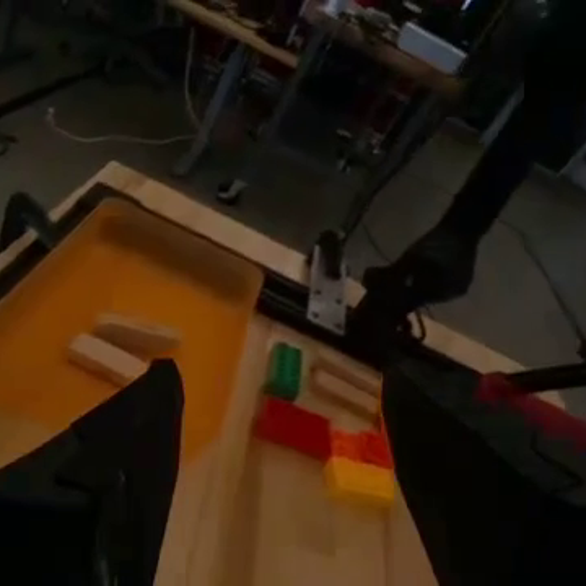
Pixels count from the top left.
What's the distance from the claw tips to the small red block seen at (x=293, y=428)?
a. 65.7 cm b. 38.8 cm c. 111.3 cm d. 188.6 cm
b. 38.8 cm
